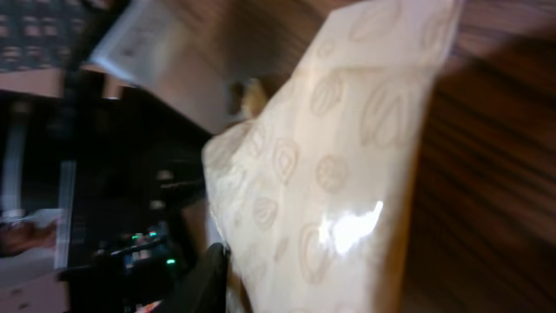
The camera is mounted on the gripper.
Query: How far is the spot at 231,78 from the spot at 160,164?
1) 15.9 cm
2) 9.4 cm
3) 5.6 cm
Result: 2
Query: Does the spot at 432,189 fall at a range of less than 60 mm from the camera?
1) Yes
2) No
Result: 2
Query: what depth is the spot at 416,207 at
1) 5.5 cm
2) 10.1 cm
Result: 2
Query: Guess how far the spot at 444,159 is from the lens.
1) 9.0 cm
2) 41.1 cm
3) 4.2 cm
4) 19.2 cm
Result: 1
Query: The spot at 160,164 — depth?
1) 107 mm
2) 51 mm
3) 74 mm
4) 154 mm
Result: 4
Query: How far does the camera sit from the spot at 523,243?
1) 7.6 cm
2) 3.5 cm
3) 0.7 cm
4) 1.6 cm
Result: 1
